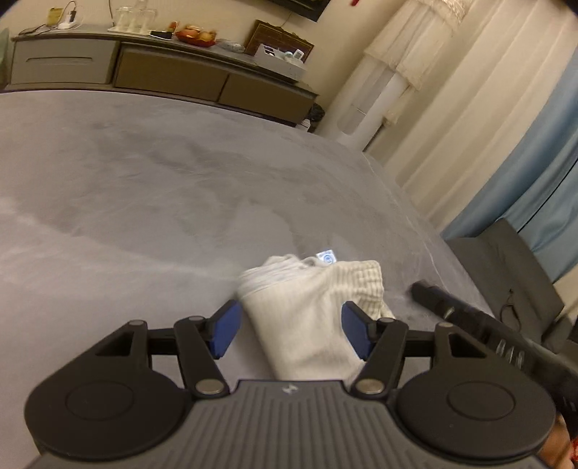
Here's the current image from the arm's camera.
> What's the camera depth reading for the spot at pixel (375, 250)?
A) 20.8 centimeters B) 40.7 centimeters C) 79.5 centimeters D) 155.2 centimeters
B) 40.7 centimeters
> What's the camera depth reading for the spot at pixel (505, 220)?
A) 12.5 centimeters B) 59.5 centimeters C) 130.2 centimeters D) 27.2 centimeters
C) 130.2 centimeters
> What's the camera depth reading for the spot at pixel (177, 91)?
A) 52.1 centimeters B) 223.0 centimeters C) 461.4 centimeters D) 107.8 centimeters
D) 107.8 centimeters
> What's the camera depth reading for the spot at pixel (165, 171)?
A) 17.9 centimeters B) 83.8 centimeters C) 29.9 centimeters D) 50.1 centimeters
C) 29.9 centimeters
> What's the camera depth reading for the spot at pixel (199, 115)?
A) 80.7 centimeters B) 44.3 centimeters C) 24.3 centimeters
B) 44.3 centimeters
